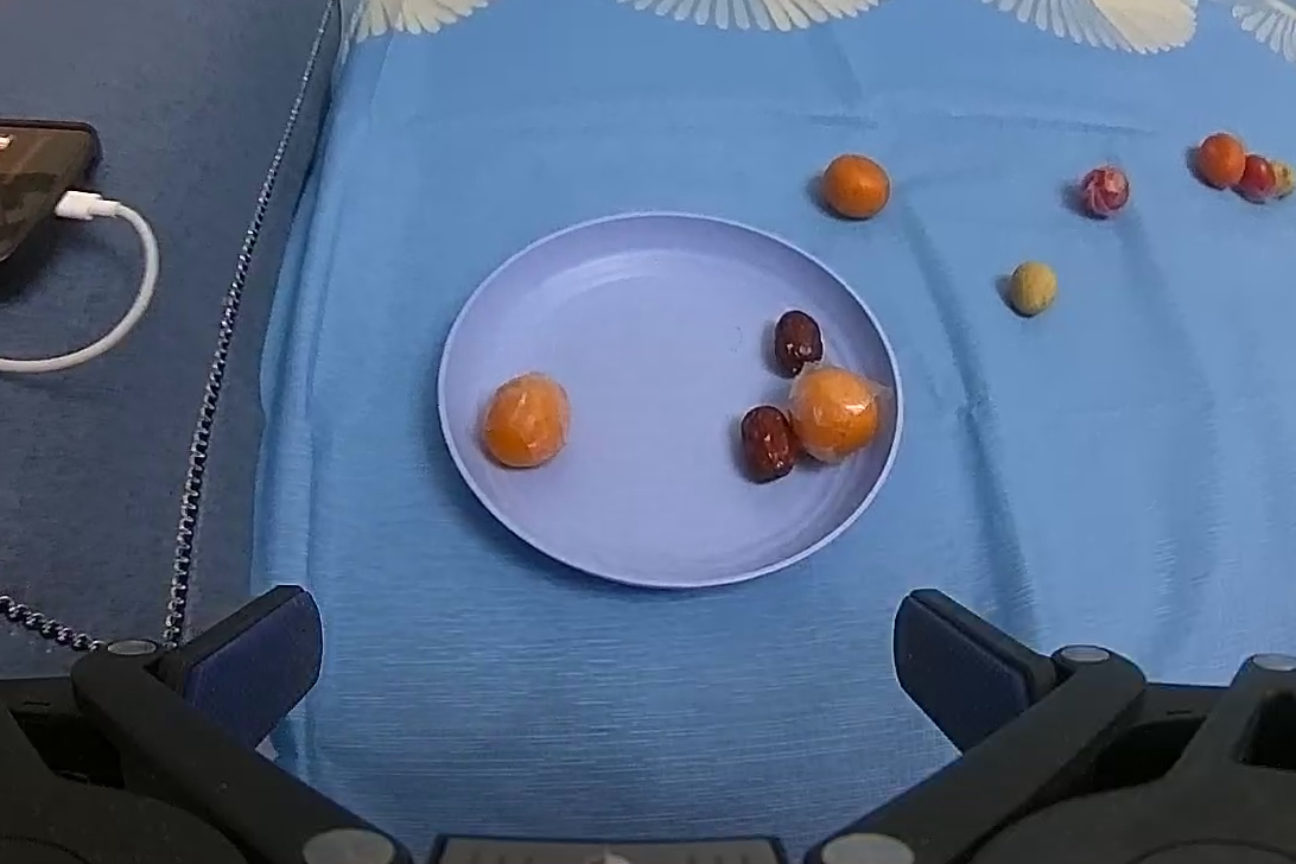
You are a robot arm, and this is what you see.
<question>Can you estimate how wide the lilac plate at (x=641, y=540) actually is? Answer in inches.</question>
<answer>Approximately 7.9 inches.</answer>
<question>What distance separates the blue cloth at (x=1175, y=421) from the camera? Answer in inches.</question>
<answer>Approximately 15.2 inches.</answer>
<question>If you measured straight from the yellowish fruit at (x=1033, y=287) to the lilac plate at (x=641, y=540) with a ruler, what would you get? Answer in inches.</question>
<answer>Approximately 9.7 inches.</answer>
